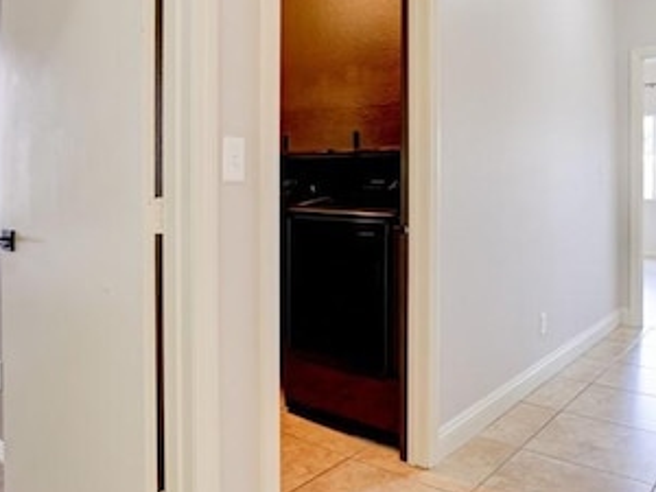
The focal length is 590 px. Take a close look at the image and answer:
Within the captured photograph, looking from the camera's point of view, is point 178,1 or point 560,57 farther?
point 560,57

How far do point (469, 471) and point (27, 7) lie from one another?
92.1 inches

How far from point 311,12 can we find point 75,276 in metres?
2.21

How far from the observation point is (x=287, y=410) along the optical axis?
313 centimetres

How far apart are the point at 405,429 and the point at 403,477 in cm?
19

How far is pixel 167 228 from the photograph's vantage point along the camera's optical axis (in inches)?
59.4

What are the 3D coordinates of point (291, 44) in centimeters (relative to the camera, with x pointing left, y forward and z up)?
(21, 340, 121)

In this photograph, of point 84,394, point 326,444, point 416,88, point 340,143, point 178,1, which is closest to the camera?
point 178,1

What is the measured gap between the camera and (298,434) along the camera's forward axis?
2839 mm

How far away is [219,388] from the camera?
160 centimetres

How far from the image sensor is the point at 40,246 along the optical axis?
184 cm

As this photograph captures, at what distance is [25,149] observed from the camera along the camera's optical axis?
6.13ft

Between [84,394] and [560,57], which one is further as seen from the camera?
[560,57]

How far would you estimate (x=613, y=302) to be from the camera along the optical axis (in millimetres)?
4584

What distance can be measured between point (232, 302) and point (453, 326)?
4.19 feet

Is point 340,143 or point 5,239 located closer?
point 5,239

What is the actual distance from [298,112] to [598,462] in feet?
7.51

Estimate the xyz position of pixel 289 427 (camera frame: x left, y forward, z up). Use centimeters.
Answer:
(18, 291, -85)

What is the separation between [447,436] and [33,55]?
2142 mm

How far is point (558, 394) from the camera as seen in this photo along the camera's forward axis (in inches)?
129

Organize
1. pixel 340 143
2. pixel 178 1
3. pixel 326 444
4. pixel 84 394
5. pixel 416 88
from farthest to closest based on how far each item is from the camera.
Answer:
pixel 340 143
pixel 326 444
pixel 416 88
pixel 84 394
pixel 178 1

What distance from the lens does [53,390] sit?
185 cm

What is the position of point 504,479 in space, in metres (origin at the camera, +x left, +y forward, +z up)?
(-0.68, 2.38, -0.89)
